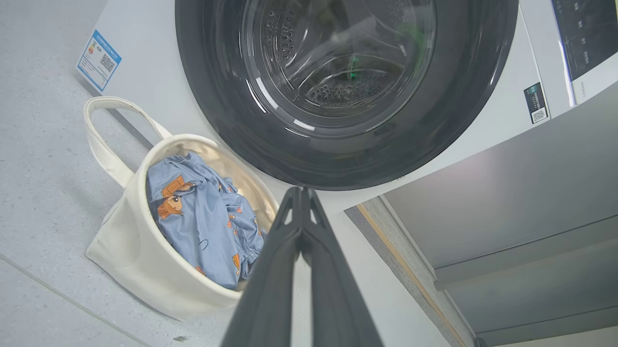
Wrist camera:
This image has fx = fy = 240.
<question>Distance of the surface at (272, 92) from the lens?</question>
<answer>43.8 centimetres</answer>
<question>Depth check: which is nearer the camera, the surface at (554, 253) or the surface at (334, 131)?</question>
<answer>the surface at (334, 131)</answer>
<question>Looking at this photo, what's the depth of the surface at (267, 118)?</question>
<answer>44.2 centimetres</answer>
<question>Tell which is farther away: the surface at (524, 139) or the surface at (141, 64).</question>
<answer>the surface at (524, 139)</answer>
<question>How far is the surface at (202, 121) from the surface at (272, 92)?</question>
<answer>16.4 centimetres</answer>
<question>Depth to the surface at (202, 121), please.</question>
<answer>48.6 centimetres</answer>
